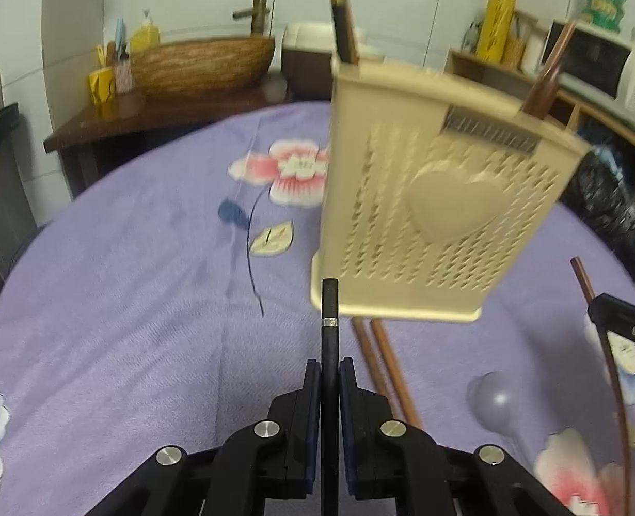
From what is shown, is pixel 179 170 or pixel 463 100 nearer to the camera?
pixel 463 100

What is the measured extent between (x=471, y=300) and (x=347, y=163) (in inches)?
5.49

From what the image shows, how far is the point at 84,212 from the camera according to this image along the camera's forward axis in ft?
0.909

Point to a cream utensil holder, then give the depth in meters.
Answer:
(438, 189), 0.145 meters

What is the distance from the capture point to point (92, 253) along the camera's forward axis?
234 mm

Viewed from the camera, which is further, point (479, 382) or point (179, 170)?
point (179, 170)

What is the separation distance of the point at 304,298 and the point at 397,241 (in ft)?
0.266

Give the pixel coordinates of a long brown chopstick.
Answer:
[613,380]

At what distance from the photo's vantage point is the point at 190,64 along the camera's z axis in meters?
0.554

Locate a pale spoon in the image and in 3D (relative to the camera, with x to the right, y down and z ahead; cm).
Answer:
[499,401], at (11.5, 8.8, 16.1)

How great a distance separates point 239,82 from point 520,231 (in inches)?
27.93

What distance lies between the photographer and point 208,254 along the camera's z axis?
24.3cm

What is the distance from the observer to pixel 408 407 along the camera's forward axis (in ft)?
0.536

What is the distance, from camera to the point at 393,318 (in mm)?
217

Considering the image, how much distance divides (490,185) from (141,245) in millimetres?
263

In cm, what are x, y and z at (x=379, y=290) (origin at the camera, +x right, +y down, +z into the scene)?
(4.0, 2.0, 20.2)

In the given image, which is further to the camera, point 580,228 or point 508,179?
point 580,228

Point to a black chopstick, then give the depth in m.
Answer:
(330, 313), 0.130 m

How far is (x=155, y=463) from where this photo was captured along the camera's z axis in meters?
0.059

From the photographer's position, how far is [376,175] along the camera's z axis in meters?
0.143

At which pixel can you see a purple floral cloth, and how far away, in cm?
(148, 303), 20.2 cm

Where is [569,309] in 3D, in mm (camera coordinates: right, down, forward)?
(254, 46, 243)
